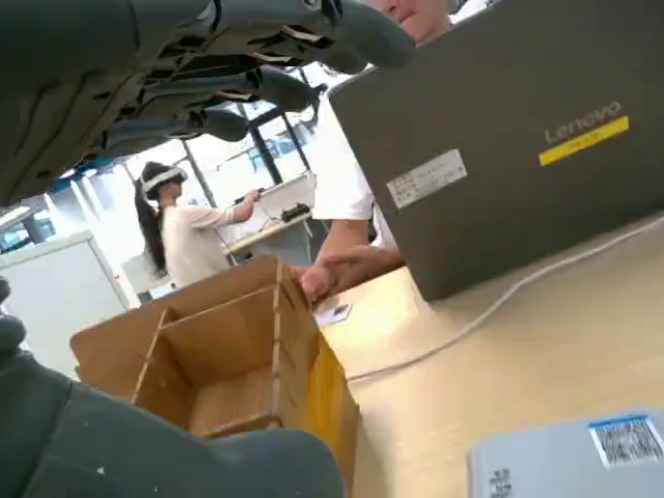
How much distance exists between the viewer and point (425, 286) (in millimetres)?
403

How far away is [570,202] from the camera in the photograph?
1.244 feet

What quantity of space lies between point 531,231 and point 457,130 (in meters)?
0.109

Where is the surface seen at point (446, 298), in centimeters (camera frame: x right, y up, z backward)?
(10.2, -4.4, -40.3)

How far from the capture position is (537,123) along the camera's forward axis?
36.3 centimetres

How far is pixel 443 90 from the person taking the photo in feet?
1.166

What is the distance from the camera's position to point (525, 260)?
393mm

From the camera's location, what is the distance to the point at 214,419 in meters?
0.261

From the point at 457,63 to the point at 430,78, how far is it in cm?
2.3

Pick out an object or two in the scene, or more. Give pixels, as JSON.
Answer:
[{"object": "card", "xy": [334, 312]}, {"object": "sensor", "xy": [590, 455]}, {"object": "box", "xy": [216, 353]}]

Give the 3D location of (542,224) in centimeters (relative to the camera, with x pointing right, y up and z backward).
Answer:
(17.8, 2.1, -38.5)

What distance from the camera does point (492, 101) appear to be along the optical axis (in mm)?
358

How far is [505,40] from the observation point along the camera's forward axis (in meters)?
0.344
